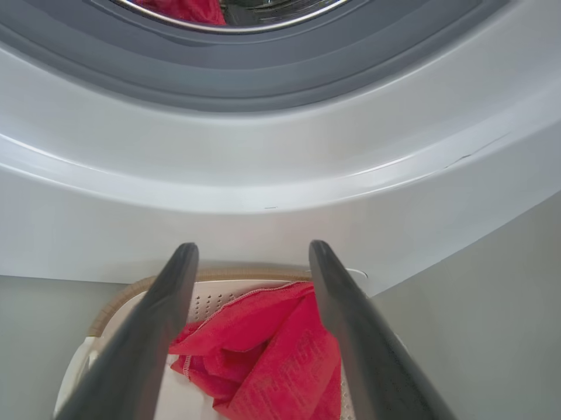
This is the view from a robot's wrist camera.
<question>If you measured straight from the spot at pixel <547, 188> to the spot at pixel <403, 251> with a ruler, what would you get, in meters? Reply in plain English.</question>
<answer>As the crow flies, the spot at pixel <547, 188> to the spot at pixel <403, 251> is 0.123 metres.</answer>
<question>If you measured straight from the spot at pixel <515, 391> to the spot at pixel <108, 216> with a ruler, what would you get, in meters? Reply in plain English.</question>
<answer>As the crow flies, the spot at pixel <515, 391> to the spot at pixel <108, 216> is 0.676 metres.</answer>
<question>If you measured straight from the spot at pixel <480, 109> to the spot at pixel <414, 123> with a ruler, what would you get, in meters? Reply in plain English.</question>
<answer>As the crow flies, the spot at pixel <480, 109> to the spot at pixel <414, 123> is 0.035 metres.</answer>
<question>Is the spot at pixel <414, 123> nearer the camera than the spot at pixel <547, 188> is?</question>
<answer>yes</answer>
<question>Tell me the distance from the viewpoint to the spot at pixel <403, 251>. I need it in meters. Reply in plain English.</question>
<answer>From the lens, the spot at pixel <403, 251> is about 0.297 metres away.</answer>
